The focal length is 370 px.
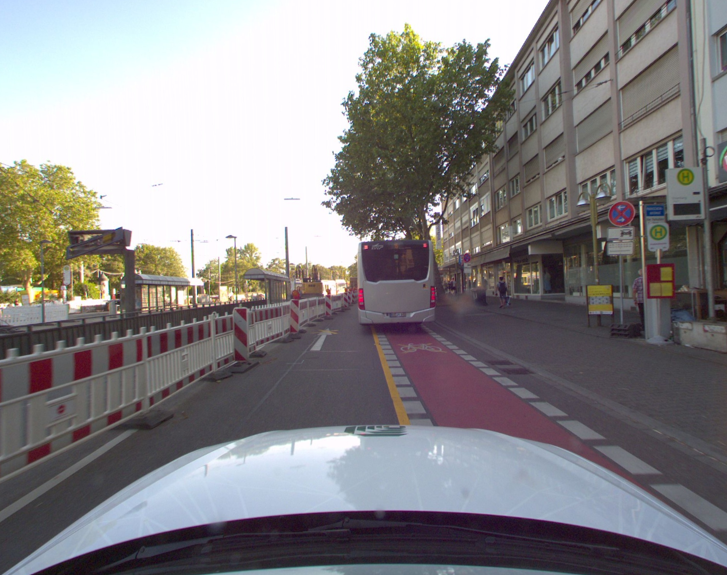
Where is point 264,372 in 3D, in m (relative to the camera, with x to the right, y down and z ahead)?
(-1.83, 1.55, 7.01)

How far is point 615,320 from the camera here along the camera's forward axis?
12.1m

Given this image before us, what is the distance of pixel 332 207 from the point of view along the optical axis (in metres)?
25.4

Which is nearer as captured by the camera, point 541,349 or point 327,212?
point 541,349

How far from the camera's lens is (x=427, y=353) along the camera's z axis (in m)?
8.58

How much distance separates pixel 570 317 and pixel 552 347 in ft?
19.9

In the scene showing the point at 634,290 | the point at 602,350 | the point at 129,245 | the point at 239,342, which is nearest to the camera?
the point at 239,342

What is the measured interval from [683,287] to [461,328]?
6.47m

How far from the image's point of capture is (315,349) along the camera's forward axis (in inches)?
369

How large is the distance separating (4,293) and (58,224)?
30.9 feet

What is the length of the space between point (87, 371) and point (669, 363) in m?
8.56

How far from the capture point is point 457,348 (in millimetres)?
9223

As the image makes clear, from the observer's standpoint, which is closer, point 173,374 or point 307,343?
point 173,374

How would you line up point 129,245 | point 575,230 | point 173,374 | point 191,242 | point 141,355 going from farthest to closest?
point 191,242, point 575,230, point 129,245, point 173,374, point 141,355

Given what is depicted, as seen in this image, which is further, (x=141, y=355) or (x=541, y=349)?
(x=541, y=349)

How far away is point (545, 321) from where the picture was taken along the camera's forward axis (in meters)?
12.9

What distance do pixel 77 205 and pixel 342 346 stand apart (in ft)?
156

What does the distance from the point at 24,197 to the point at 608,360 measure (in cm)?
5114

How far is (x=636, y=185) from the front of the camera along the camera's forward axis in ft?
48.1

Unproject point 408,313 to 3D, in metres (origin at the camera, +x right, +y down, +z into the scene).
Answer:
(1.43, 0.81, 11.76)

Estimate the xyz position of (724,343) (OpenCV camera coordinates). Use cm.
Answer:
(676, 102, 688)

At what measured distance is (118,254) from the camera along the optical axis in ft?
35.6

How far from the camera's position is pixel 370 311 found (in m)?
11.7
